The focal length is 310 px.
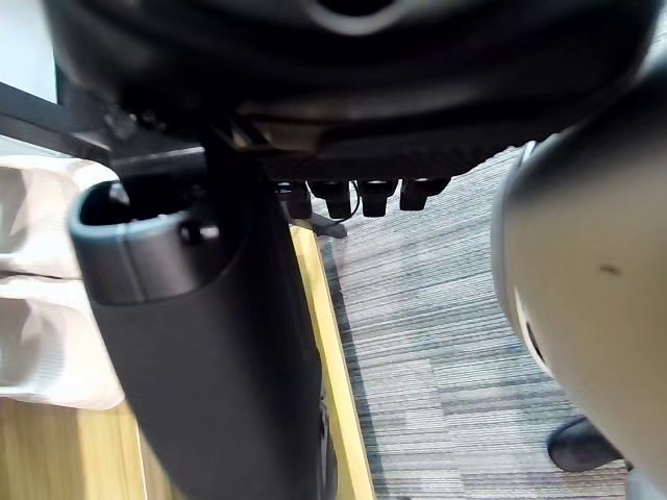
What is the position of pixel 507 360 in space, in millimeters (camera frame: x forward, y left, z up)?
(516, -273, -178)

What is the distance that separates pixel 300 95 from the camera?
0.150 ft

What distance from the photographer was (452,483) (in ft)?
1.752

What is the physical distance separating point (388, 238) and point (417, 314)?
15.4 cm

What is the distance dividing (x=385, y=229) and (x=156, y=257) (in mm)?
588

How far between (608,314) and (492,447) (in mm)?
578

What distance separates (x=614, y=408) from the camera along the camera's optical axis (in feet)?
0.227

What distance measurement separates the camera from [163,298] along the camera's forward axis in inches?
1.64

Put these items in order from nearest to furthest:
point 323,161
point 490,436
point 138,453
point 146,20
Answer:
point 146,20
point 323,161
point 138,453
point 490,436

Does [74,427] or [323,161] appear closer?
[323,161]

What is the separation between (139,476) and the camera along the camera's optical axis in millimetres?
203

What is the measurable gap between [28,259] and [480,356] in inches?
22.71

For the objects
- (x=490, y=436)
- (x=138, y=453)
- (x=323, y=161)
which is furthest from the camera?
(x=490, y=436)

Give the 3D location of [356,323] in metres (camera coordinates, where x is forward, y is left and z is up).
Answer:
(0.624, -0.032, -0.141)

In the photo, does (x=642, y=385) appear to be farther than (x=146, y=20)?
Yes

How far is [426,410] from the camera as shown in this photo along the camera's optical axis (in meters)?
0.560

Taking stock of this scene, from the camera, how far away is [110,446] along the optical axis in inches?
8.28

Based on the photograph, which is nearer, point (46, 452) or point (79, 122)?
point (79, 122)

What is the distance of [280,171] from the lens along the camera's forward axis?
65 millimetres

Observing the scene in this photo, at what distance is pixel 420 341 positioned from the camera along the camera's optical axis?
57.3 cm

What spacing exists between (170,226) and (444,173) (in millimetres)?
60

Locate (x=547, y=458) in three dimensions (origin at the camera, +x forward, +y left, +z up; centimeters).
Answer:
(48.4, -32.1, -32.1)

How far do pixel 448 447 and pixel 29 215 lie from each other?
0.631 metres
